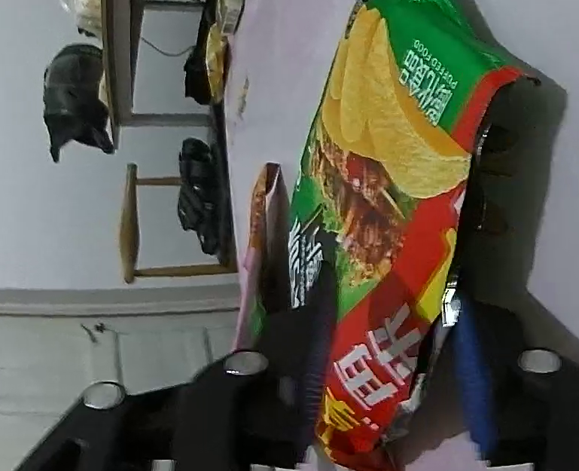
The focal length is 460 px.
how far away is pixel x=504, y=215 from pixel x=34, y=273
(Unit: cm) Number only.
176.0
How far away does pixel x=366, y=98 sit from the point where this was shot, in cm? Number only.
14.0
How far from the camera would you say pixel x=333, y=1 is, in cm? Number only.
23.7
distance camera pixel x=34, y=273
(Unit: cm) Number only.
153.9
Determine the additional camera distance of pixel x=114, y=323 over pixel x=504, y=215. (Unit: cm) Number only.
165.2
distance from camera to pixel x=84, y=371, in cm? Number only.
166.2
